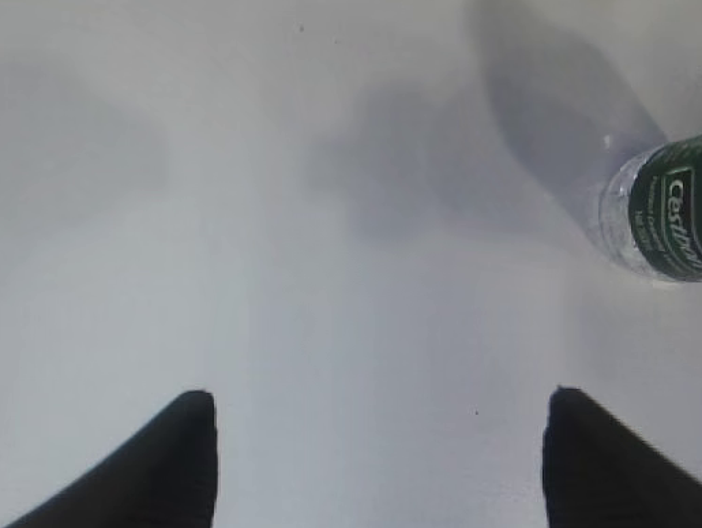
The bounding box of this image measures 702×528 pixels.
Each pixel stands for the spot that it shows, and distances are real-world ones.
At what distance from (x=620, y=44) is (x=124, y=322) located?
24.7cm

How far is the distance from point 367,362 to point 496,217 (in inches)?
3.34

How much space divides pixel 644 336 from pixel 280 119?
0.189 m

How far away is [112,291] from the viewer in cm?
26.5

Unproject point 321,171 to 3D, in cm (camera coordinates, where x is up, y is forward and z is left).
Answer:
(3.9, 28.0, 1.2)

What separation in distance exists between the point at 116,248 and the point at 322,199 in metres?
0.083

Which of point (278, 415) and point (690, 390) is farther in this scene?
point (690, 390)

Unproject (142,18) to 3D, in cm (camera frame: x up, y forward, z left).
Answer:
(9.7, 26.8, 8.2)

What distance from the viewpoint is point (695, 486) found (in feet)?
0.283

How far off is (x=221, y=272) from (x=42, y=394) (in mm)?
80

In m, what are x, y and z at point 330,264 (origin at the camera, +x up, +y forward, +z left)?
(0.000, 0.280, 0.009)

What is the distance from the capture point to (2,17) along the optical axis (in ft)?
0.852

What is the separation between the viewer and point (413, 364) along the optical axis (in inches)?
11.22

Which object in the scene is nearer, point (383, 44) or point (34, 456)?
point (34, 456)

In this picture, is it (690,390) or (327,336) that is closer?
(327,336)

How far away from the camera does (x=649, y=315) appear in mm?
305

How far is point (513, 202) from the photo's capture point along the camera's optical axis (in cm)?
29.4

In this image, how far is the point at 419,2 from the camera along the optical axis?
0.288 m

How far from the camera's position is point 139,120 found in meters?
0.268

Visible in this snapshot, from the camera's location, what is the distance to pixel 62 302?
0.859 ft

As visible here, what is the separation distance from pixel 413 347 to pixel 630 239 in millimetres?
101
